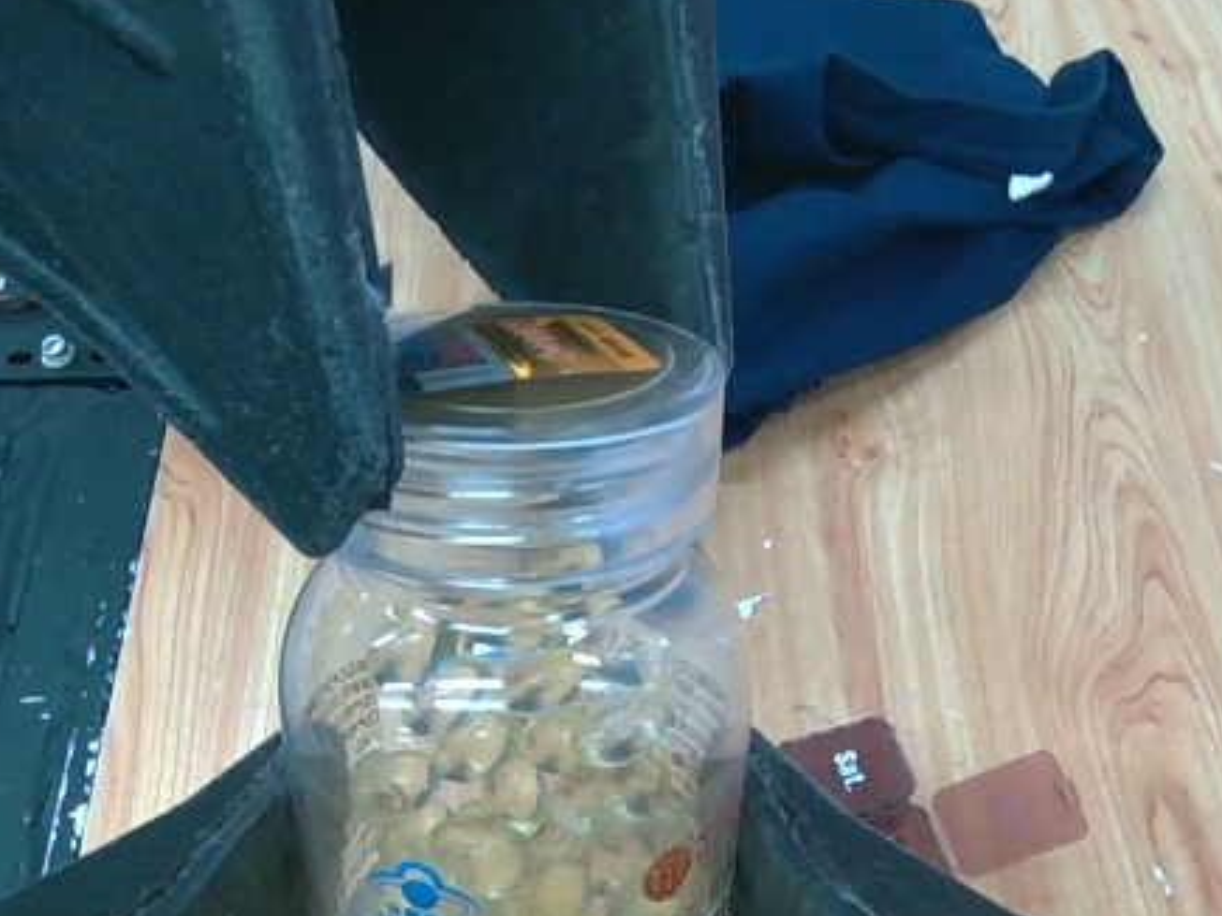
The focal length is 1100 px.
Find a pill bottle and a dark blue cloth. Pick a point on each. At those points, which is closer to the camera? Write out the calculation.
Pill bottle: at (515, 684), depth ≈ 9.5 cm
Dark blue cloth: at (877, 110), depth ≈ 40.0 cm
Depths: 9.5 < 40.0
Closer: pill bottle
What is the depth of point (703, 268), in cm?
11.3
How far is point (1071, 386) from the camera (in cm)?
43.1
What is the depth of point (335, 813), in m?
0.11
